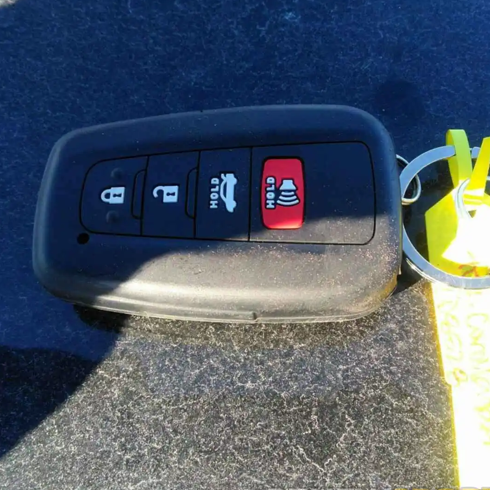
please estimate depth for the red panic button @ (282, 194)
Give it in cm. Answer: Approximately 16.2 centimeters.
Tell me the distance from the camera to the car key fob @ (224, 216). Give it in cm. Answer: Approximately 16.2 centimeters.
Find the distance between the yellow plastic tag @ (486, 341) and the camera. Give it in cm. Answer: Approximately 17.8 centimeters.
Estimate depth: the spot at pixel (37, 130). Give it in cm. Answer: Approximately 19.4 centimeters.
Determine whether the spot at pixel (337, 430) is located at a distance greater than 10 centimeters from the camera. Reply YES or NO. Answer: YES.
